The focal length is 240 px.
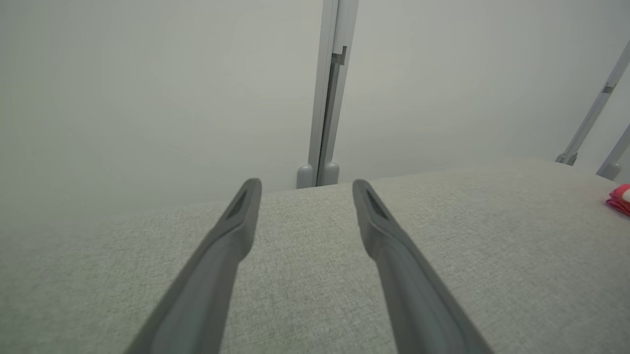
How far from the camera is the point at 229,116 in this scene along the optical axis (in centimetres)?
46.1

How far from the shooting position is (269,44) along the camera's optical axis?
0.423 m

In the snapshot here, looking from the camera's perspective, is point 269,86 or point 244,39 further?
point 269,86

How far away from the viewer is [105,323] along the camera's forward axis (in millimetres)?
131

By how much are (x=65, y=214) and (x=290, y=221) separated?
513 mm

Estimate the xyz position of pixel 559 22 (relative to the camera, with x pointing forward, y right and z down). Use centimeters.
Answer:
(59.2, 65.9, -39.6)

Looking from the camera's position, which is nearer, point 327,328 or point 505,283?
point 327,328

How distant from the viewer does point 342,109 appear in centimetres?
53.5

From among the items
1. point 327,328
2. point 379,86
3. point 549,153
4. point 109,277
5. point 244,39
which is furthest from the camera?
point 549,153

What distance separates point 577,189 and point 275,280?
43.8 centimetres

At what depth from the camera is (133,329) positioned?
0.129 meters

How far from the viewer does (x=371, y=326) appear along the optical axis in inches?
5.44

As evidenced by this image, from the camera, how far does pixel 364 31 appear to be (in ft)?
1.524

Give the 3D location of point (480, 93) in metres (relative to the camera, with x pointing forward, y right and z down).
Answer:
(0.638, 0.456, -0.211)

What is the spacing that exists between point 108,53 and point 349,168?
1.719 ft

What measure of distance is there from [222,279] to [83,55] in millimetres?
473

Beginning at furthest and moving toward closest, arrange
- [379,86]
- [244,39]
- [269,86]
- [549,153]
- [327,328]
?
[549,153] > [379,86] > [269,86] > [244,39] > [327,328]

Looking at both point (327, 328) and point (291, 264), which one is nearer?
point (327, 328)

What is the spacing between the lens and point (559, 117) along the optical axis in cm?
79.3

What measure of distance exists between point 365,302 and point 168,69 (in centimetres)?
44.3

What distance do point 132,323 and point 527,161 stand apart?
1.919 feet

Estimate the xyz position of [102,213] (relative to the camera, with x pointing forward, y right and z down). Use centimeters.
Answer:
(47.0, -42.5, 8.7)

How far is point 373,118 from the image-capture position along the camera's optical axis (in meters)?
0.574
